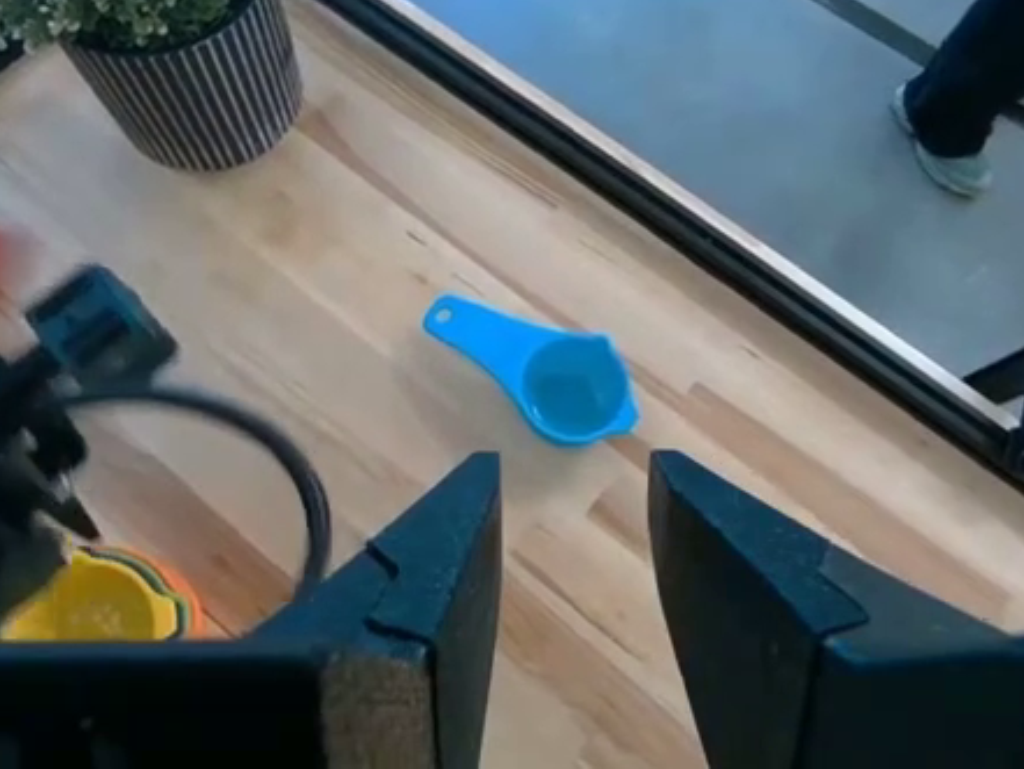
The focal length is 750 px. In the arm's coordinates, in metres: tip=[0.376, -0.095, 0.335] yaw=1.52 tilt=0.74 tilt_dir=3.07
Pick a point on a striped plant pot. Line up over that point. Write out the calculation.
Striped plant pot: at (203, 98)
Where the gripper would land: (523, 613)
Error right in the image: about -0.196 m
Error up in the image: about 0.286 m
Image right, in the arm's axes = (cos(yaw), sin(yaw)) = (cos(1.52), sin(1.52)) = (0.051, 0.999)
Image up, in the arm's axes = (-sin(yaw), cos(yaw)) = (-0.999, 0.051)
Move = error right * image right + error up * image up = -0.196 * (0.051, 0.999) + 0.286 * (-0.999, 0.051) = (-0.296, -0.181) m
Target = tip + move = (0.376, -0.095) + (-0.296, -0.181) = (0.080, -0.276) m
Length of the move = sqrt((-0.296)^2 + (-0.181)^2) = 0.347 m
Lined up to begin with (within 0.02 m)? 0.347 >= 0.02, so no
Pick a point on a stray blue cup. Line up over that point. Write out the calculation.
Stray blue cup: at (558, 372)
Where the gripper would land: (523, 613)
Error right in the image: about 0.020 m
Error up in the image: about 0.136 m
Image right, in the arm's axes = (cos(yaw), sin(yaw)) = (cos(1.52), sin(1.52)) = (0.051, 0.999)
Image up, in the arm's axes = (-sin(yaw), cos(yaw)) = (-0.999, 0.051)
Move = error right * image right + error up * image up = 0.020 * (0.051, 0.999) + 0.136 * (-0.999, 0.051) = (-0.135, 0.027) m
Target = tip + move = (0.376, -0.095) + (-0.135, 0.027) = (0.241, -0.068) m
Length of the move = sqrt((-0.135)^2 + 0.027^2) = 0.138 m
Lined up to begin with (within 0.02 m)? 0.138 >= 0.02, so no
